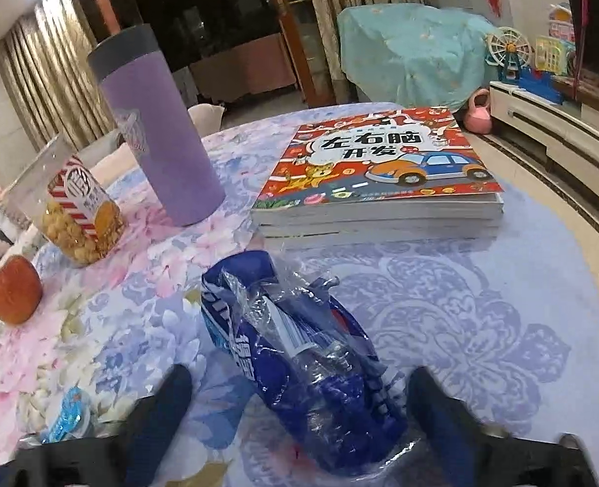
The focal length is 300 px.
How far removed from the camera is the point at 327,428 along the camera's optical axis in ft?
0.247

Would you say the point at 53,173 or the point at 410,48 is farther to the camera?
the point at 410,48

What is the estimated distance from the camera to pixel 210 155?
1.419ft

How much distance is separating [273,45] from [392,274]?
360.8 cm

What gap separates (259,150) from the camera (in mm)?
381

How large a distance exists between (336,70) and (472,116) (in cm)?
115.0

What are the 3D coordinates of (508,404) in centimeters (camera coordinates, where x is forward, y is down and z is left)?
(8.8, 6.1, -8.5)

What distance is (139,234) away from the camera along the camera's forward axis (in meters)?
0.302

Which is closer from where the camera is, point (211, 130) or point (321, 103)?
point (211, 130)

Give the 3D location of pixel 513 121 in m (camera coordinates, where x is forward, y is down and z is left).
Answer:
(1.138, -0.646, -1.043)

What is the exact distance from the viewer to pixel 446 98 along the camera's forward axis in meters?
1.321

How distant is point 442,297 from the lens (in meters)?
0.141

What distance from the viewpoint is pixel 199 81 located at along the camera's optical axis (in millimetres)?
3152

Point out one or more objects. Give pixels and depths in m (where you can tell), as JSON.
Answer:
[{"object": "crumpled dark blue plastic wrapper", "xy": [307, 356], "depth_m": 0.086}, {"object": "TV cabinet", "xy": [587, 143]}, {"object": "apple", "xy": [14, 291]}, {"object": "light blue wrapper", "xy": [67, 419], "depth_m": 0.115}, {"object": "purple tumbler", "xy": [159, 134], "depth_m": 0.227}]

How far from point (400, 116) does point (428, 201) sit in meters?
0.150

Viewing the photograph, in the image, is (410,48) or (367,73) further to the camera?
(367,73)

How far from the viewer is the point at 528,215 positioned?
16.8 centimetres

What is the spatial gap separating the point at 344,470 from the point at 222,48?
3763 millimetres
